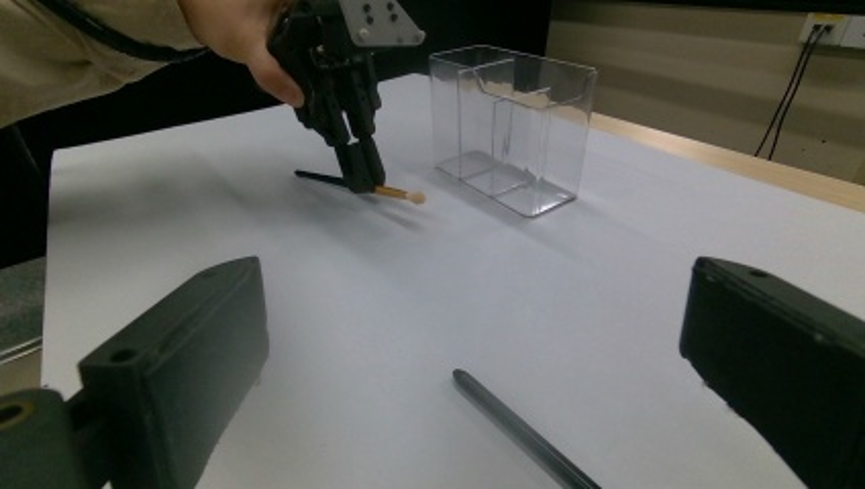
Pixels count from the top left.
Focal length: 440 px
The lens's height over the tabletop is 177 millimeters.
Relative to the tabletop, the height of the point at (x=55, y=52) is 126 millimeters.
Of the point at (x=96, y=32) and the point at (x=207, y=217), the point at (x=96, y=32) is higher.
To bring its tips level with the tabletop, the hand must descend 106 millimeters.
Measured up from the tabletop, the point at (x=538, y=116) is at 79 millimeters.
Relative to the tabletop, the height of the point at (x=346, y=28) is 134 millimeters.
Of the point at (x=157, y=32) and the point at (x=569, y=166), the point at (x=569, y=166) is lower.
